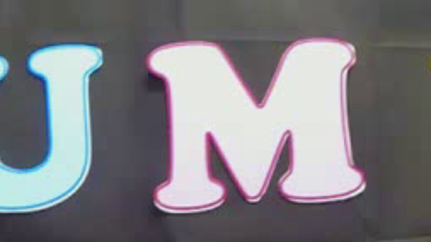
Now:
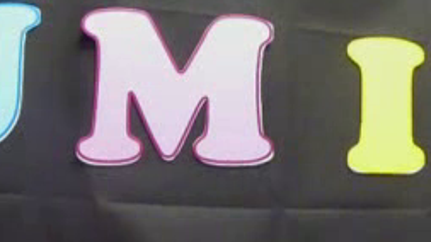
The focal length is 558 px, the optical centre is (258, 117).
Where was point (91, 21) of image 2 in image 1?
[157, 58]
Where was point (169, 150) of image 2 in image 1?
[254, 191]
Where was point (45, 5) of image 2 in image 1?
[105, 45]
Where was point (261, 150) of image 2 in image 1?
[351, 183]
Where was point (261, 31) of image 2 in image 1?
[341, 54]
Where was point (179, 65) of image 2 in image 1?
[257, 98]
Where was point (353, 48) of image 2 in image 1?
out of view
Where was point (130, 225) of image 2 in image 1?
out of view
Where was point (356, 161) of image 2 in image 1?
out of view
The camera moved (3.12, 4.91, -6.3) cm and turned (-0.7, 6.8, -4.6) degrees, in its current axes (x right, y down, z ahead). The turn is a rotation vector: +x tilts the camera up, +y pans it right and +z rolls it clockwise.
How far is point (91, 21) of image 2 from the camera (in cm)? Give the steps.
In image 1: (157, 58)
Lens distortion: too large to triangulate
Estimated depth ≈ 87.5 cm
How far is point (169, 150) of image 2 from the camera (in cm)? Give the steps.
In image 1: (254, 191)
Lens distortion: too large to triangulate
Estimated depth ≈ 88.8 cm
